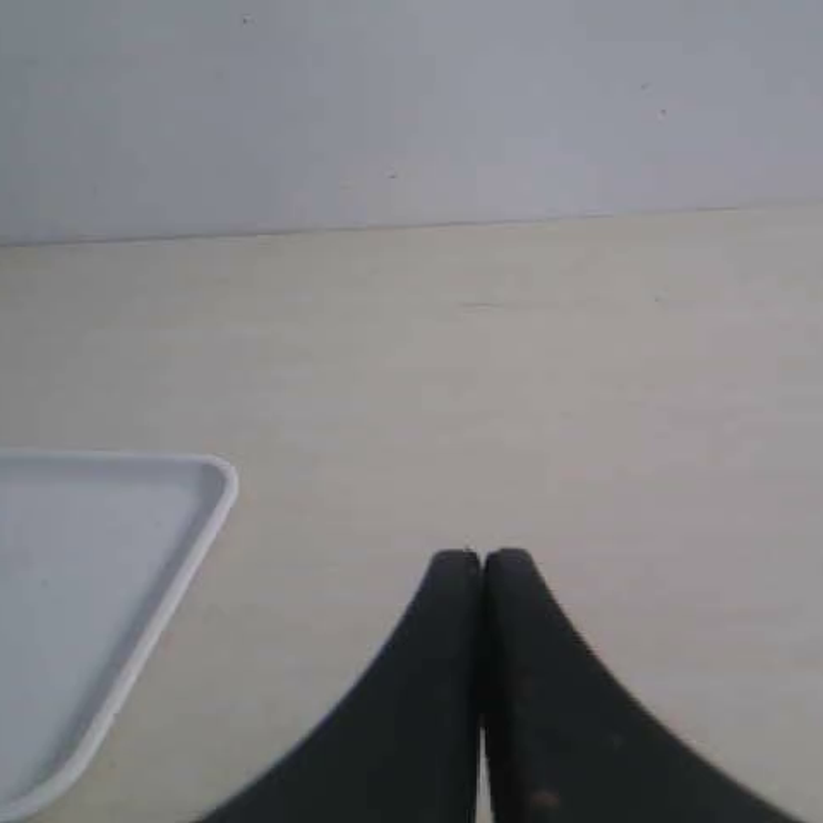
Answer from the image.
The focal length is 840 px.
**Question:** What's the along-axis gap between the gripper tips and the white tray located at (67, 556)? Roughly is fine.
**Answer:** About 0.23m

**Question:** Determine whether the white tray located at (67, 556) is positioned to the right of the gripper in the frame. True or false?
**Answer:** False

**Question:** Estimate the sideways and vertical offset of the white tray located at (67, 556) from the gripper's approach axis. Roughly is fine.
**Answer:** Left: 0.18m and down: 0.14m

